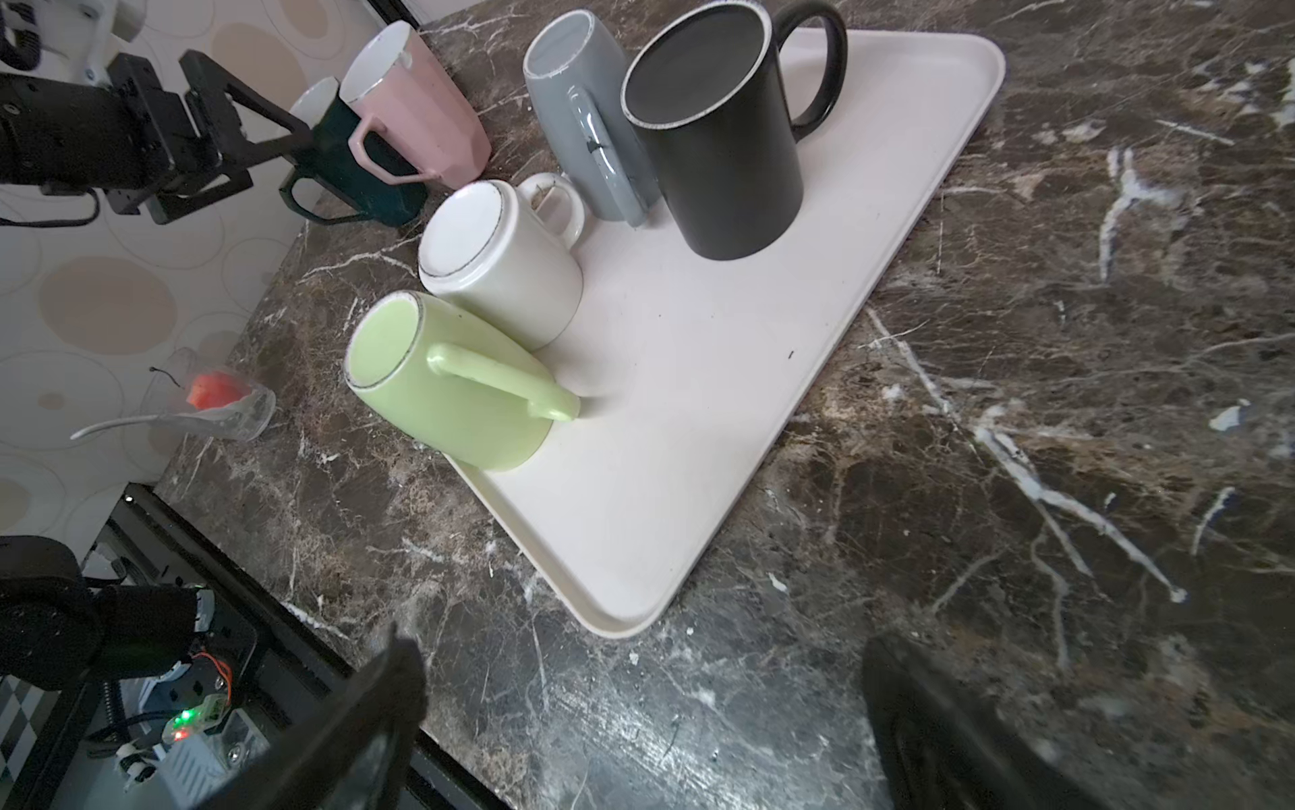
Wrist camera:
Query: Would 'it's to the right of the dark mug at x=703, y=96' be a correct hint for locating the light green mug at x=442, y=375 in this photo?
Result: no
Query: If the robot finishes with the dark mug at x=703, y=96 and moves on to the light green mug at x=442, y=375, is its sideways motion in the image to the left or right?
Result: left
